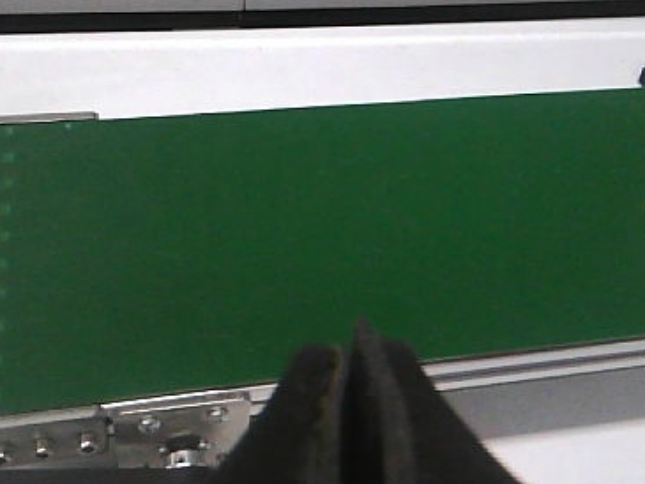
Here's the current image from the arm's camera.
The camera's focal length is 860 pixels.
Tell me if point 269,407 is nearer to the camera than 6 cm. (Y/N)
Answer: N
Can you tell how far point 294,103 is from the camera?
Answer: 52 cm
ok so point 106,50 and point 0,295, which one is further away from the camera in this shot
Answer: point 106,50
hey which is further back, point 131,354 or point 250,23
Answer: point 250,23
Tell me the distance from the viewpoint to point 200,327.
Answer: 33 cm
